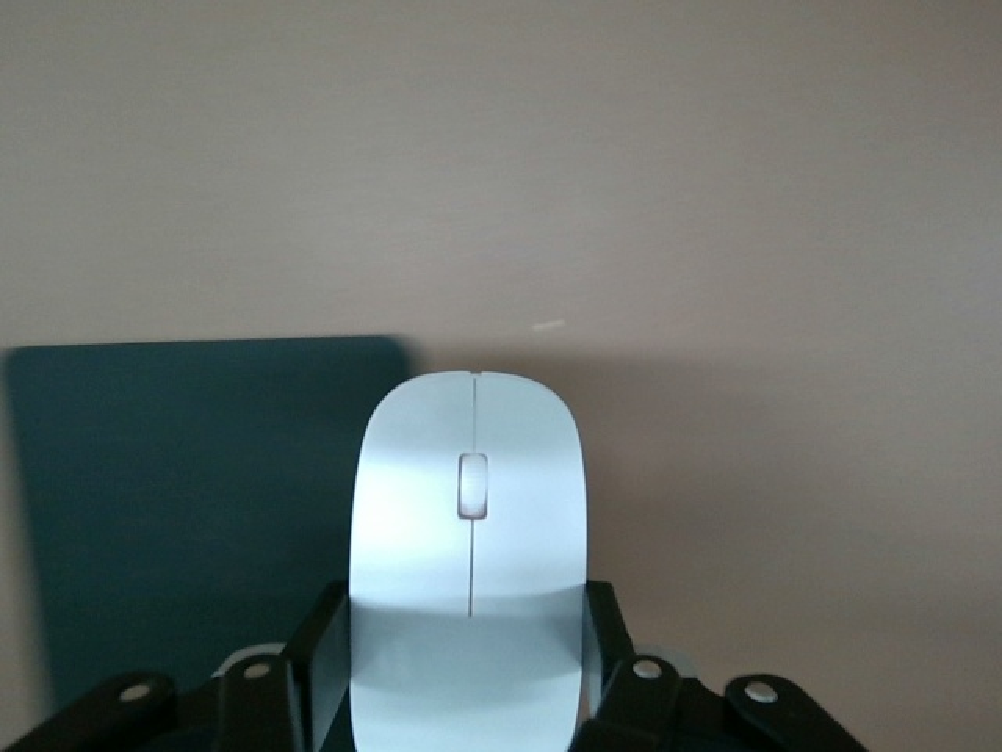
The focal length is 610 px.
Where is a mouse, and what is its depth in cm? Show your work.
Pixel: (467, 556)
Opposite edges: (349, 561), (586, 561)
Size in pixels = 586 − 349 = 237 px
Real size ≈ 5.7 cm
Depth = focal length × real size ÷ size in pixels = 610 × 5.7 ÷ 237 = 14.7 cm
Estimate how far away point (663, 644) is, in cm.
25.9
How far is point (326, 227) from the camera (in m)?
0.23
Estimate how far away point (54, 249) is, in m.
0.23
